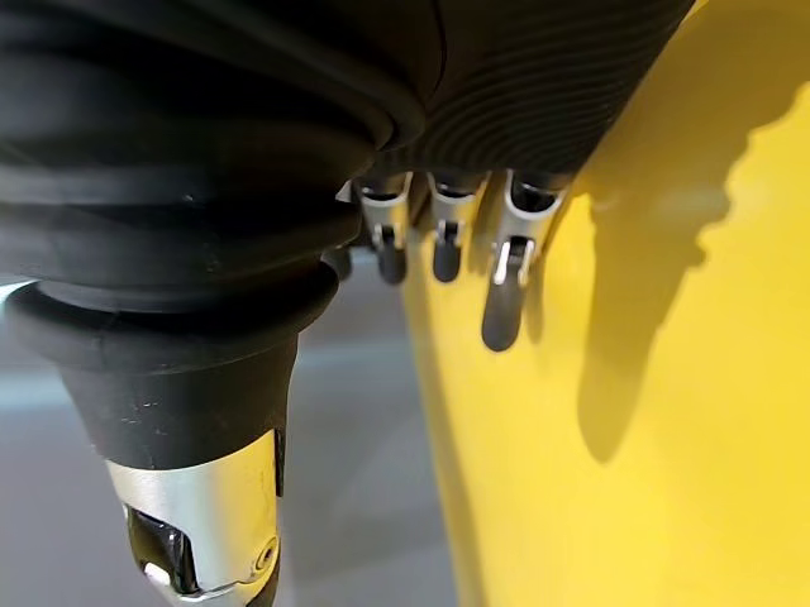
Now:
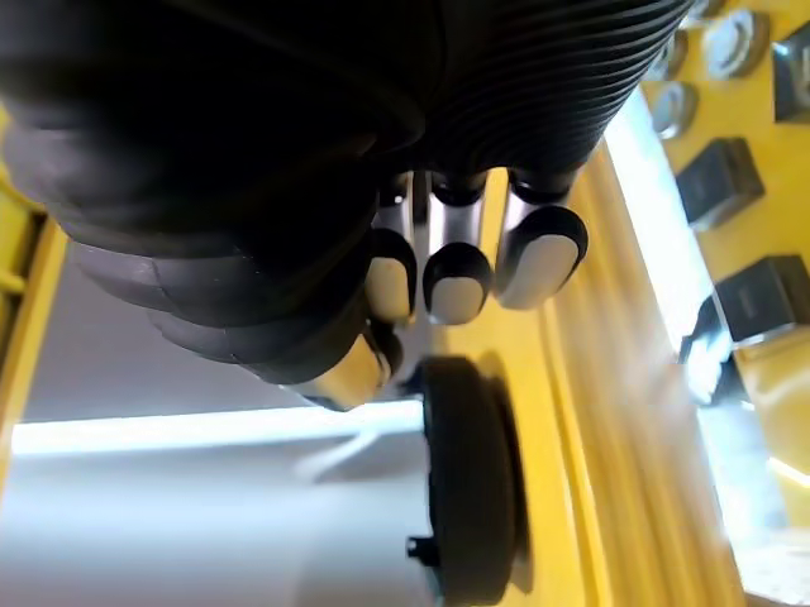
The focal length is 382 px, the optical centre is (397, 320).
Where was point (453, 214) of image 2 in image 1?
moved
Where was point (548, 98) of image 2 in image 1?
on the gripper
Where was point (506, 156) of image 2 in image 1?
on the gripper
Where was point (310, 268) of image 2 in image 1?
on the gripper
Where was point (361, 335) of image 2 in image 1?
on the gripper
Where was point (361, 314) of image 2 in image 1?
on the gripper
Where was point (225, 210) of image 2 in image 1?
on the gripper
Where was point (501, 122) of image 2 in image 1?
on the gripper
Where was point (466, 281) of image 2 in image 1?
moved
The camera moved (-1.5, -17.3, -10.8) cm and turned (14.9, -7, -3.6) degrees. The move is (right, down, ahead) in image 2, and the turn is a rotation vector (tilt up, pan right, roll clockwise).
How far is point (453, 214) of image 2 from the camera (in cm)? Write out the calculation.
In image 1: it moved, so can't triangulate
Estimated depth ≈ 13.1 cm
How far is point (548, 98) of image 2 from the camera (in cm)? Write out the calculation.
In image 1: it moves with the camera, so can't triangulate
Estimated depth ≈ 7.7 cm
